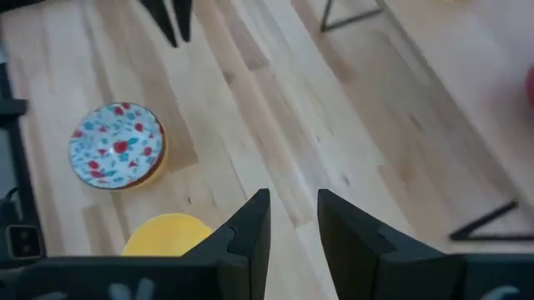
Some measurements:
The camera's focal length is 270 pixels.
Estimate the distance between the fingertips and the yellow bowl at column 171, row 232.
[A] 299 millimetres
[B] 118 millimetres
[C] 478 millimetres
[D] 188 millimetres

[A]

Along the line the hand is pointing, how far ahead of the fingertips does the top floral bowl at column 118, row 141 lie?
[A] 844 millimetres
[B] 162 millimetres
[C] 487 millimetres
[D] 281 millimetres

[D]

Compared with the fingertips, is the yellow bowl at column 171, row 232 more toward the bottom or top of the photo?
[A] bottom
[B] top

[A]

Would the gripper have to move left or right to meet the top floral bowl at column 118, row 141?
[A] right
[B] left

[B]

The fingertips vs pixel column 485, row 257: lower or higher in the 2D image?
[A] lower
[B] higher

[B]

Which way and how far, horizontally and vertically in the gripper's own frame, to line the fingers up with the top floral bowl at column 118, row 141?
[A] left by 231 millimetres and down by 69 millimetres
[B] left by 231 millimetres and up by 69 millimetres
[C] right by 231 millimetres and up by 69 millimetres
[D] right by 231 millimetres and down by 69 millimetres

[A]

